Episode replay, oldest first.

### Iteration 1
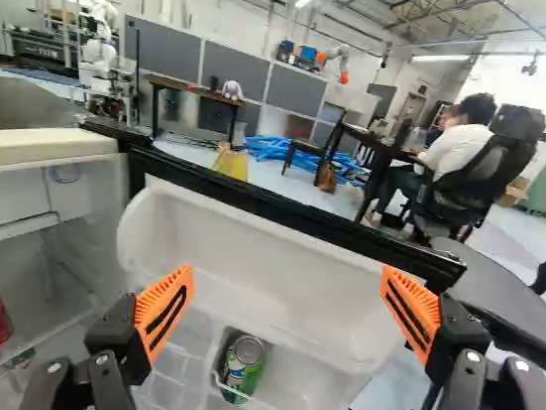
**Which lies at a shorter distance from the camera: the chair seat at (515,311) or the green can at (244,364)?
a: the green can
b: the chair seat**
a


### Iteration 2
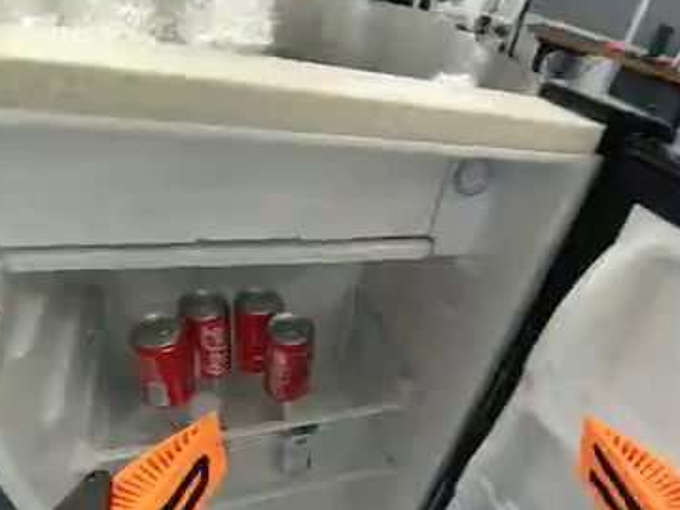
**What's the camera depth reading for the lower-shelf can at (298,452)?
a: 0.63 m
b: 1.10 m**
a

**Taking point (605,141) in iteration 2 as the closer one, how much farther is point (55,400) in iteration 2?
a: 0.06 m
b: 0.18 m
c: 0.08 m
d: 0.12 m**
d

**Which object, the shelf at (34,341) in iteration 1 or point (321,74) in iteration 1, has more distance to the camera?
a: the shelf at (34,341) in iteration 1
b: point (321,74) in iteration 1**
b

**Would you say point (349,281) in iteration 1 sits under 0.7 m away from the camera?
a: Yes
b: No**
a

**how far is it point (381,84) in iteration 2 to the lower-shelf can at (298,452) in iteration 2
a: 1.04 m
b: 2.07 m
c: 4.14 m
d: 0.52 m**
d

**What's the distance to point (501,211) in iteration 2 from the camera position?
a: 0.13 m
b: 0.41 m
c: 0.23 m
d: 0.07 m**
b

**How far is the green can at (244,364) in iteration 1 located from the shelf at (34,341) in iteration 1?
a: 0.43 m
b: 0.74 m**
a

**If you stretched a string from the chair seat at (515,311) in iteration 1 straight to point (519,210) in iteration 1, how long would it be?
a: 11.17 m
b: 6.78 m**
b

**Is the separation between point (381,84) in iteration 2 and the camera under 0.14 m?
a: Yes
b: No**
b

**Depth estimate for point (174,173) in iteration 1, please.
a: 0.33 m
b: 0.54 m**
a

